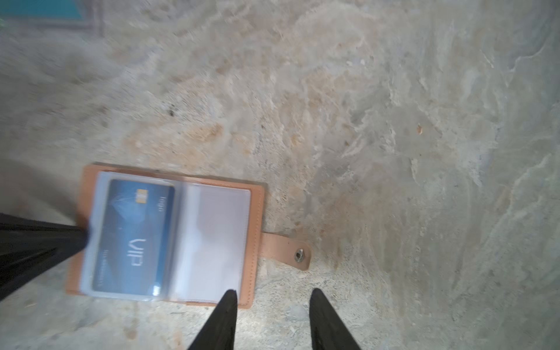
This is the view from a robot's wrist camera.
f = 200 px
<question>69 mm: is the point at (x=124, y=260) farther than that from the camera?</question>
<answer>yes</answer>
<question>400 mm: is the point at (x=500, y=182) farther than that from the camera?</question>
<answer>no</answer>
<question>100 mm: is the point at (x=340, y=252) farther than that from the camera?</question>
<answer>yes</answer>
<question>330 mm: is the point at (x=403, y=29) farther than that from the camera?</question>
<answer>no</answer>
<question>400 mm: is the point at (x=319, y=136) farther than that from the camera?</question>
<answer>no</answer>
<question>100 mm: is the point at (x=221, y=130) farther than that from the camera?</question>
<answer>yes</answer>
